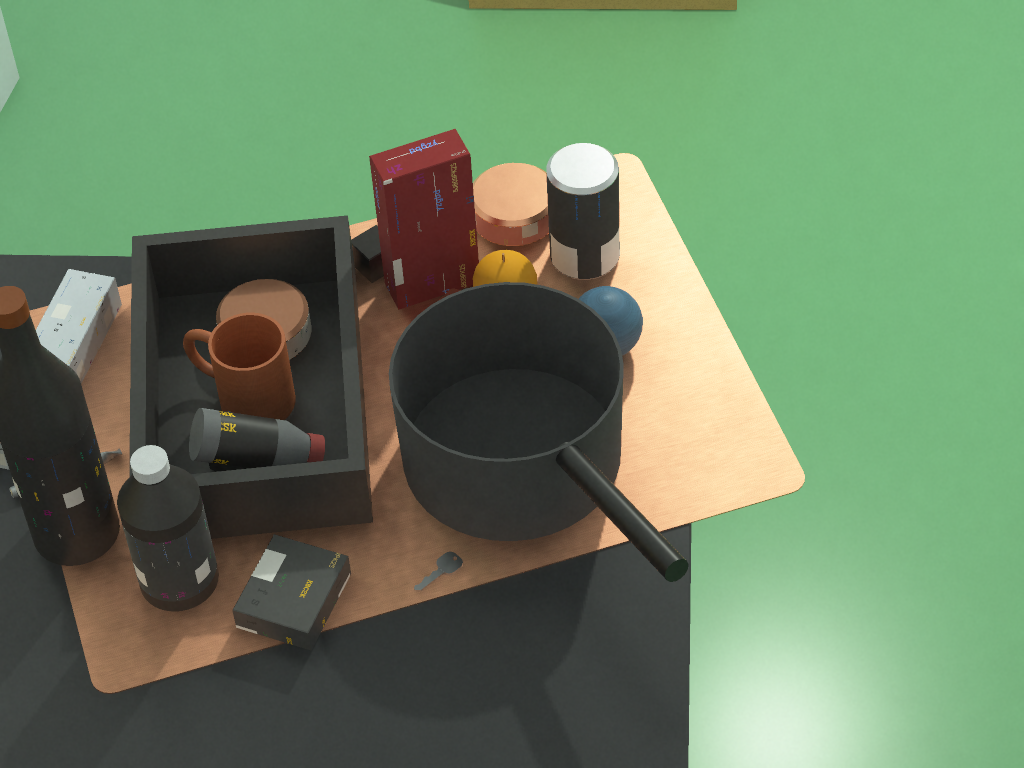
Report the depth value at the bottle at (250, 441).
6.8 ft
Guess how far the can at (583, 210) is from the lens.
7.2 ft
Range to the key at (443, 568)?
6.8 ft
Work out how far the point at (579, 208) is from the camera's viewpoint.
7.2 ft
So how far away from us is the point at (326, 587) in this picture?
6.6 ft
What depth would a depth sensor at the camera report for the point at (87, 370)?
7.3 ft
